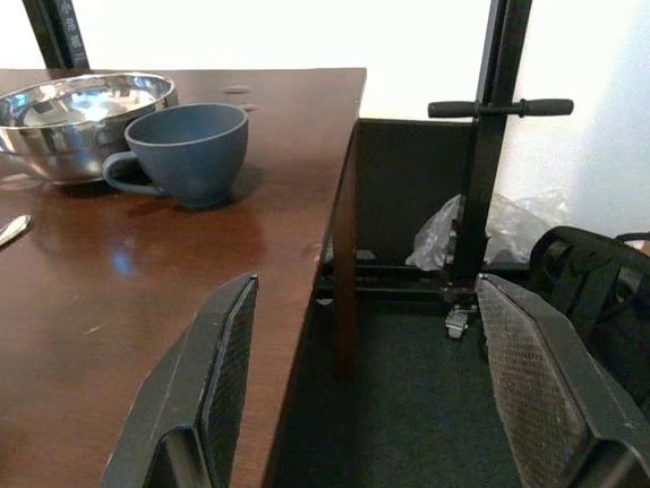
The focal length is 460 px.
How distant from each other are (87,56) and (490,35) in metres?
0.854

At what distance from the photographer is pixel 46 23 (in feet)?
2.805

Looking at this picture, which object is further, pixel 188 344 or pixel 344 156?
pixel 344 156

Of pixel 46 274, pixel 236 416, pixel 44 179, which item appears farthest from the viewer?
pixel 44 179

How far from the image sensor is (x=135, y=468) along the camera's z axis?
0.202 ft

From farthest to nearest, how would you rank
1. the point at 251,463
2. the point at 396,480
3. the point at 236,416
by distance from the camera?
the point at 396,480, the point at 251,463, the point at 236,416

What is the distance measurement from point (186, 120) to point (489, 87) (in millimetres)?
639

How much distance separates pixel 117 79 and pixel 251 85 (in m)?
0.233

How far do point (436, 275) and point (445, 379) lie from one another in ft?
0.799

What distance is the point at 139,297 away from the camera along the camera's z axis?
28.2 centimetres

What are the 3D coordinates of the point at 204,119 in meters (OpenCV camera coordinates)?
(-0.107, -0.111, 0.400)

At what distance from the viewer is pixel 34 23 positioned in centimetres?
85.7

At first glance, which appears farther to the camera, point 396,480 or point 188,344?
point 396,480

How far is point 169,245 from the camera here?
0.328 m

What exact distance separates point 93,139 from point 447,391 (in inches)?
33.24

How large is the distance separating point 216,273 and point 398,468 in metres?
0.695

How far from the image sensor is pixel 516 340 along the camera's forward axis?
0.292 feet

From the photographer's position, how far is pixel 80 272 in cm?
30.7

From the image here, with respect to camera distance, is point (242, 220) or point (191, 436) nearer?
point (191, 436)

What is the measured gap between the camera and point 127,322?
10.37 inches

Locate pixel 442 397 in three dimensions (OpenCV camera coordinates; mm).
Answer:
(241, 316, 956)

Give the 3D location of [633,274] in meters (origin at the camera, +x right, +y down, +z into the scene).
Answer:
(0.542, 0.053, 0.813)

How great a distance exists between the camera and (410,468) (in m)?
0.838
